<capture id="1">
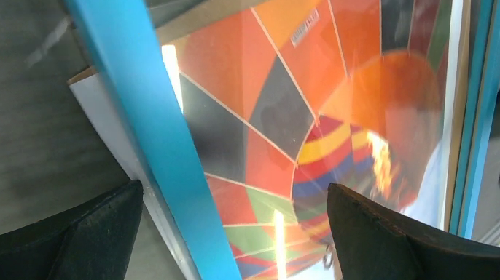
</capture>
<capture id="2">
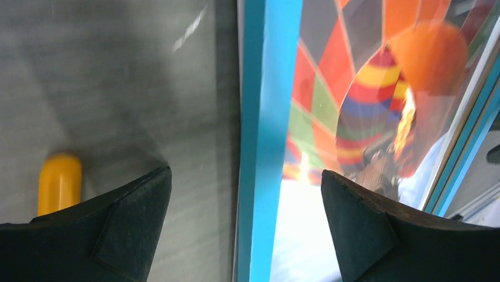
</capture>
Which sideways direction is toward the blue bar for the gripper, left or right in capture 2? right
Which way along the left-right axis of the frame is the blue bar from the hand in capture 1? right
